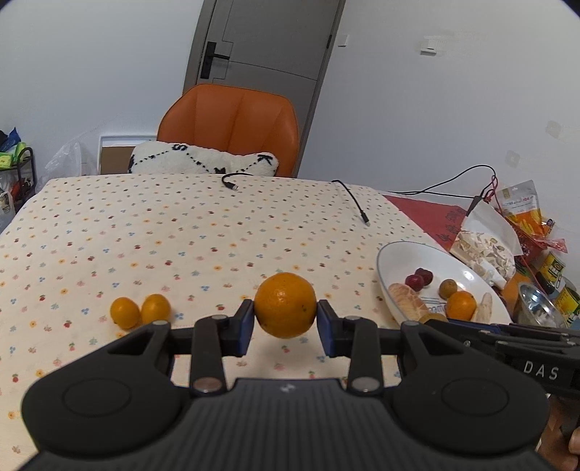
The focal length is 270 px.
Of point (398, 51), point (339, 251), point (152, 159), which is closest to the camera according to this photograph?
point (339, 251)

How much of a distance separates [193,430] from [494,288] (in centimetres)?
53.6

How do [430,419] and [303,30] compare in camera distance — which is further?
[303,30]

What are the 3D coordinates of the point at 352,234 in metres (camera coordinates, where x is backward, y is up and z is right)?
(-0.414, 0.012, 0.103)

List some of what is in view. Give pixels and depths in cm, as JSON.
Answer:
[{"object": "orange", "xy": [285, 305], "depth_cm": 13.6}]

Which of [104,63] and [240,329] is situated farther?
[104,63]

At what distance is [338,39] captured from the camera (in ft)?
4.601

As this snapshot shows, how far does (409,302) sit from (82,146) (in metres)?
1.644

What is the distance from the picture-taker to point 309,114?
1.737 m

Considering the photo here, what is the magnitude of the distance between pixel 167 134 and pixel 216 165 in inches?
8.27

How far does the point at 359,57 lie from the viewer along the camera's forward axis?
4.172ft

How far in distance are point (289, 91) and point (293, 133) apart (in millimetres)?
1001

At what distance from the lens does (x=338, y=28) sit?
54.41 inches

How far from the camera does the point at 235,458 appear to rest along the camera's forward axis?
1.44 inches

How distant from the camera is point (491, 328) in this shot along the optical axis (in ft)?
0.485

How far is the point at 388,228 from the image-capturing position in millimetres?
472

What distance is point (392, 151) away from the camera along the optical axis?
1156 millimetres

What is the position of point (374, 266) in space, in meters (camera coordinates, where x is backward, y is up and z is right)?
(-0.353, -0.033, 0.119)
